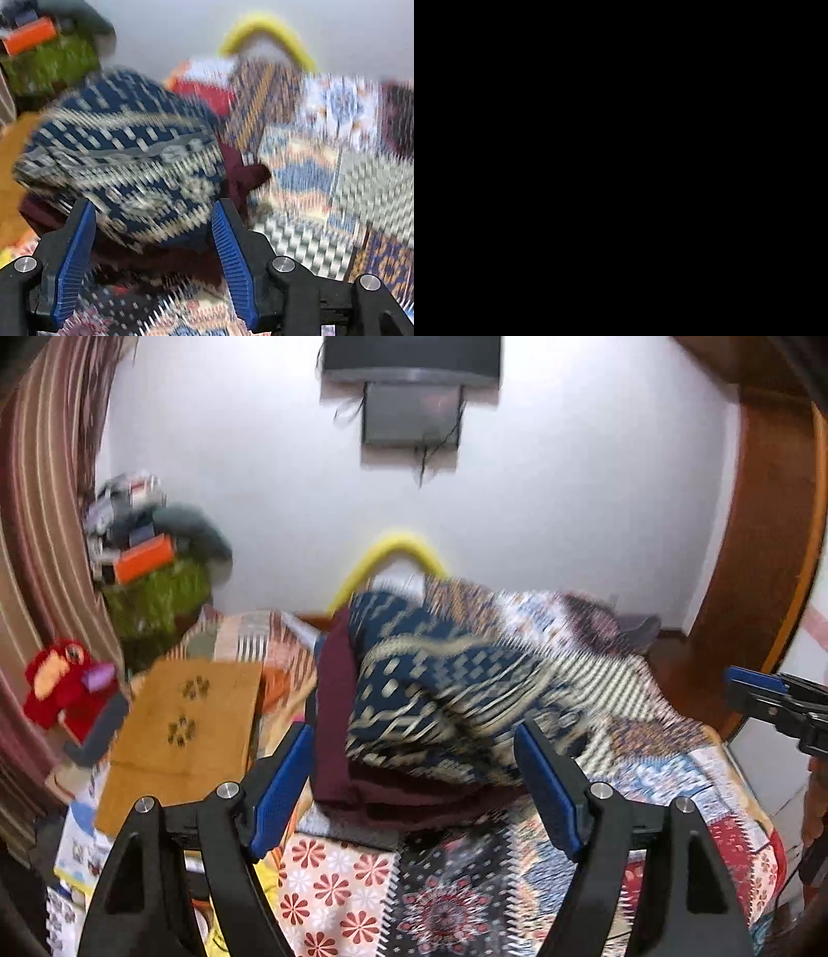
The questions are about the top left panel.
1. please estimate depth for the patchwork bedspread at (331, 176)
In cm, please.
52.3 cm
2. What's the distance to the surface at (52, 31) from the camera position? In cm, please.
122.5 cm
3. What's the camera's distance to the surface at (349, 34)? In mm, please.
1188 mm
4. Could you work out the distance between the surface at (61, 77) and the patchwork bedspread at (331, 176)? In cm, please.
143.1 cm
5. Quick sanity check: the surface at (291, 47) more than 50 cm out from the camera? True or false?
true
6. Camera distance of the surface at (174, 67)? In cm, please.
163.3 cm
